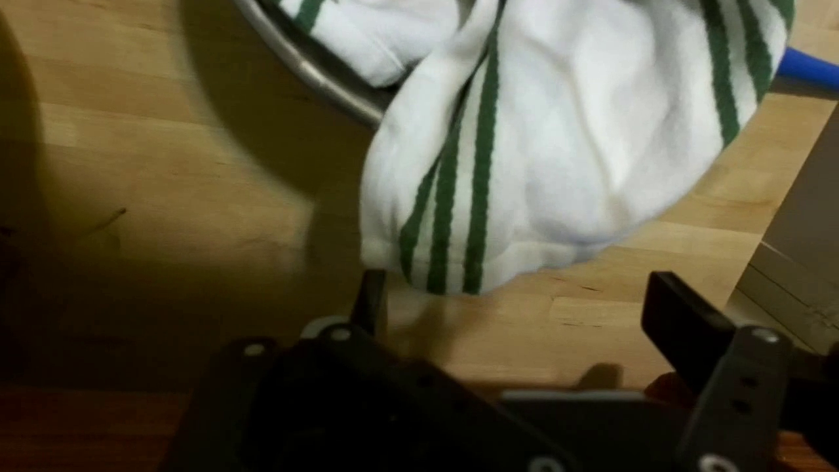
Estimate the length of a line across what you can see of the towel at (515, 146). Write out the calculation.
Physical span ≈ 12.3 cm
Edges: (370, 146), (724, 146)
Apparent span = 724 − 370 = 354 px
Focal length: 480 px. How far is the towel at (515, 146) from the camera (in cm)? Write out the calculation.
Depth = focal length × physical span / apparent span = 480 × 12.3 / 354 = 16.7 cm
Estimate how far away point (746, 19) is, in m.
0.16
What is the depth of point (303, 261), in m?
0.33
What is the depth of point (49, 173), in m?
0.28
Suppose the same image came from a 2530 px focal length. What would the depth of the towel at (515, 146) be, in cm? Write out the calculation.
Depth = focal length × physical span / apparent span = 2530 × 12.3 / 354 = 87.9 cm
